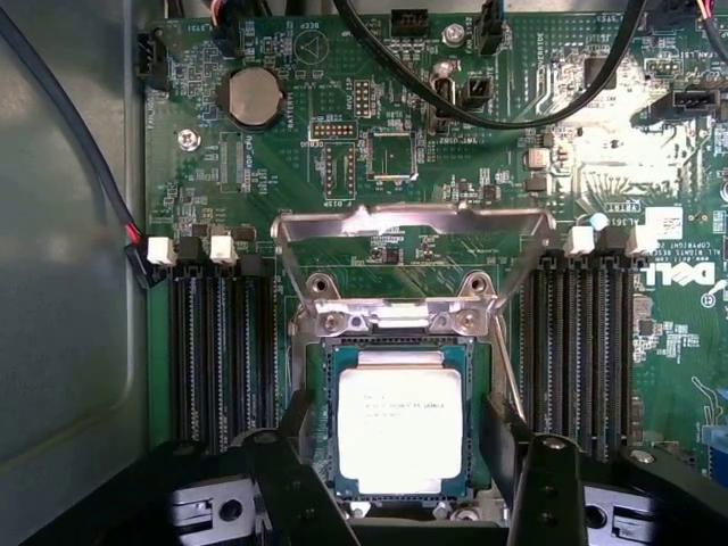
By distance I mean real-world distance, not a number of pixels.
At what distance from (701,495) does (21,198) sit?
16.0 cm

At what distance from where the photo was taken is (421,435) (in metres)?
0.153

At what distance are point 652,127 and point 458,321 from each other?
0.320 feet

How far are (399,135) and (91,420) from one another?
5.35 inches

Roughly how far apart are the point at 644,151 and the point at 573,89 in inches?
1.32

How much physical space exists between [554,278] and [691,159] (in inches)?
2.58

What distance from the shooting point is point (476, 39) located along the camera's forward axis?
0.514ft

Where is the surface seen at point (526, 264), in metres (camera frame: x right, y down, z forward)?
(0.056, -0.005, 0.155)

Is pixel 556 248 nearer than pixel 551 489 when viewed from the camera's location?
No

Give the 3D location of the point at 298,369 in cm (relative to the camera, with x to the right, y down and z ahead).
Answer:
(-2.3, 3.2, 15.8)

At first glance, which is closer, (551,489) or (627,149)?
(551,489)

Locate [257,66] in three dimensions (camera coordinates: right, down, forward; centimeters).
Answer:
(-3.8, -7.6, 15.9)

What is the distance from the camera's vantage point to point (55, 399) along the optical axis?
120mm

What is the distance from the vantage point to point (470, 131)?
15.8 cm

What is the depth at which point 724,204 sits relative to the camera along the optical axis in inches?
6.18

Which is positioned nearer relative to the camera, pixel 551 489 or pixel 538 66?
pixel 551 489

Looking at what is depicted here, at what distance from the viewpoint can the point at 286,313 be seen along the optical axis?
0.160 m

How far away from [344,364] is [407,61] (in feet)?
0.357

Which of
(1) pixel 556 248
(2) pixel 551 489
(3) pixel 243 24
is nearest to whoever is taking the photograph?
(2) pixel 551 489

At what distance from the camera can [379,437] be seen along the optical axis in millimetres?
153

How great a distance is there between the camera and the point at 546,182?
157 millimetres

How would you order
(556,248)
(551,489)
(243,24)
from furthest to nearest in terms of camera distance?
(243,24), (556,248), (551,489)

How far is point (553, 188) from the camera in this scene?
6.22 inches
